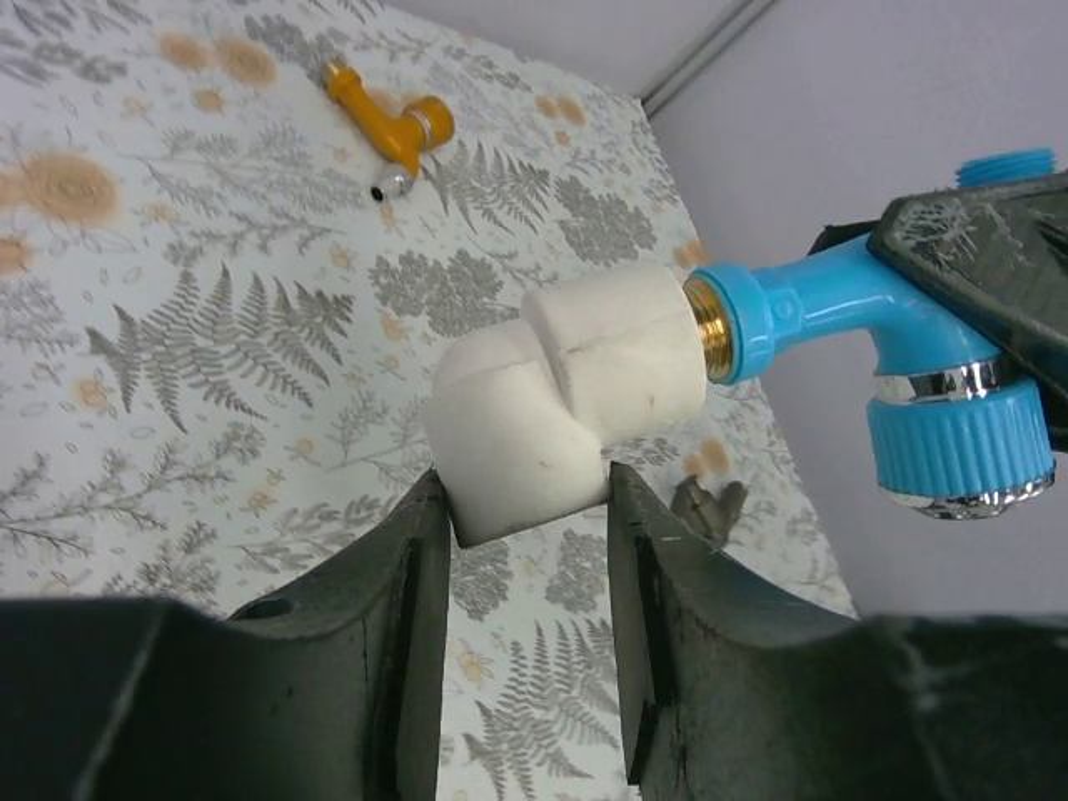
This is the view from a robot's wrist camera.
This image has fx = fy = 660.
With the camera at the origin and axes x right, y down, z forward, what are the coordinates of the orange faucet in cm? Answer: (-9.3, -21.6, 50.9)
